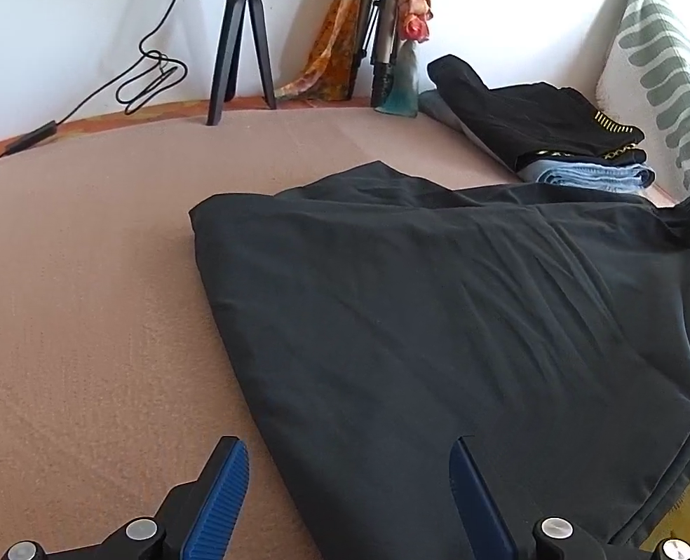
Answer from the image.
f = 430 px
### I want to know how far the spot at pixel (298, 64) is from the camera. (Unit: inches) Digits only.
22.0

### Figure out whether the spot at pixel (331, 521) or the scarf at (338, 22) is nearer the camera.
spot at pixel (331, 521)

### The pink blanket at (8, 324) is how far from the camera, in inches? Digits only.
7.4

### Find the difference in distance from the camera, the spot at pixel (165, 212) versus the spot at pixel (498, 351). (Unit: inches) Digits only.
3.1

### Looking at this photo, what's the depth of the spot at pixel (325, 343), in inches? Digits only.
7.9

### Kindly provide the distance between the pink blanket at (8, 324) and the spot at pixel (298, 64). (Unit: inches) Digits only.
20.1

